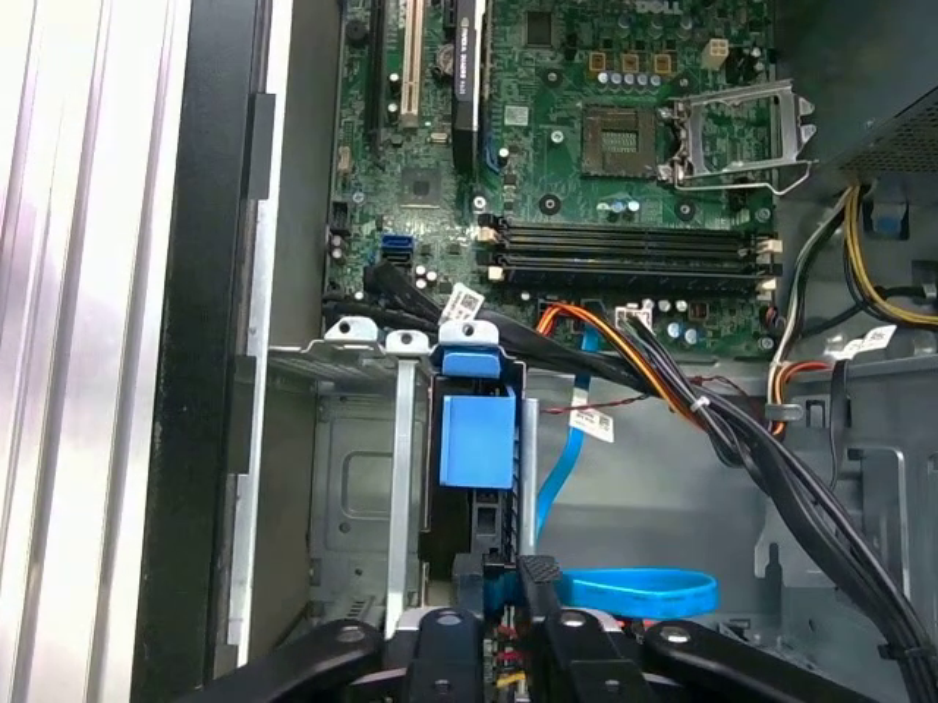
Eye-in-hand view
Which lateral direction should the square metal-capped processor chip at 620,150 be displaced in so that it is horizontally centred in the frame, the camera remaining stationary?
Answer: left
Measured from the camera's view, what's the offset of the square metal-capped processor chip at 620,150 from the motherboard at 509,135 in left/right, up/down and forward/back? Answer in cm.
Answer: 6.3 to the right, 0.9 down, 0.3 back
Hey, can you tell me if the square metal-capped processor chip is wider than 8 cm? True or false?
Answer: false
